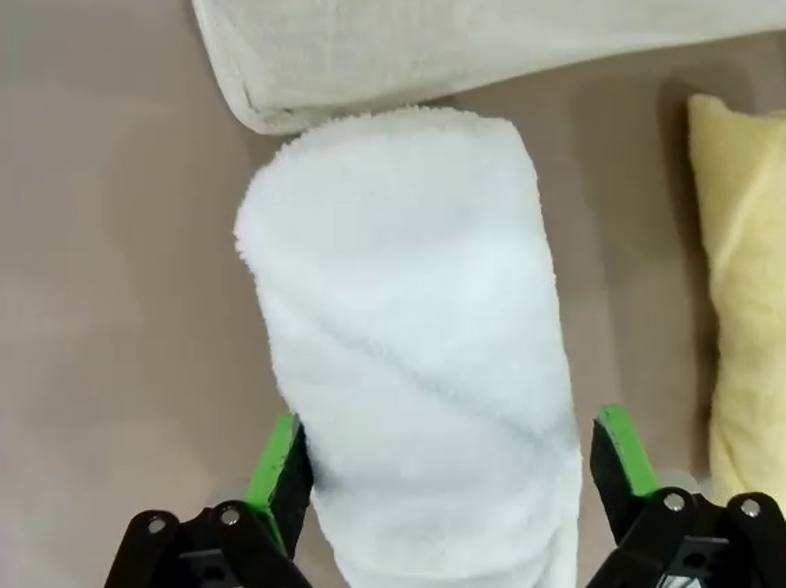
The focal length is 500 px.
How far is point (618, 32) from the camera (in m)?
0.118
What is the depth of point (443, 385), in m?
0.116
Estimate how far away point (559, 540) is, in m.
0.140
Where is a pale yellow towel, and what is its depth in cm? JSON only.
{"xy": [778, 316], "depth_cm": 17.8}
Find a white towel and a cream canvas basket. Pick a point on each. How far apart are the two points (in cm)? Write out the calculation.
White towel: at (419, 356), depth ≈ 11.3 cm
Cream canvas basket: at (529, 11), depth ≈ 8.8 cm
Offset in the image plane ≈ 7.3 cm
Depth offset = 11.3 - 8.8 = 2.5 cm
Distance = √(offset in the image plane² + depth offset²) = √(7.3² + 2.5²) = 7.7 cm
